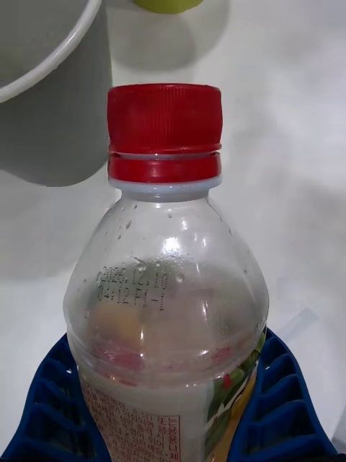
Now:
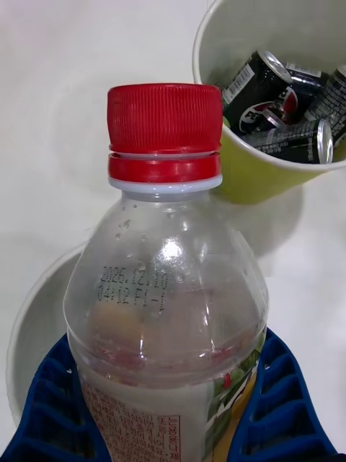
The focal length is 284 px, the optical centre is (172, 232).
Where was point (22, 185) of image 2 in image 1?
out of view
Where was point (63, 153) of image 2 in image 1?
out of view
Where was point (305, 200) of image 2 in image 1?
[231, 12]
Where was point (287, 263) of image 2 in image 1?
[209, 77]
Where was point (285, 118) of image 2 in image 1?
out of view
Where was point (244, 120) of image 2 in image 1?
out of view
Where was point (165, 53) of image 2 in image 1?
out of view
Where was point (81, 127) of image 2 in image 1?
out of view
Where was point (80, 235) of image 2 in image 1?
out of view
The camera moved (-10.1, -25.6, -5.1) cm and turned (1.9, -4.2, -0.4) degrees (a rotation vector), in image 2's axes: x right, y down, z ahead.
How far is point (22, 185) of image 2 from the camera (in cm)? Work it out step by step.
Same point in image 1: out of view, so can't triangulate
Depth: about 46.8 cm
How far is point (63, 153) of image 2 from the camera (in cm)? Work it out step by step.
Same point in image 1: out of view, so can't triangulate
Depth: about 48.0 cm
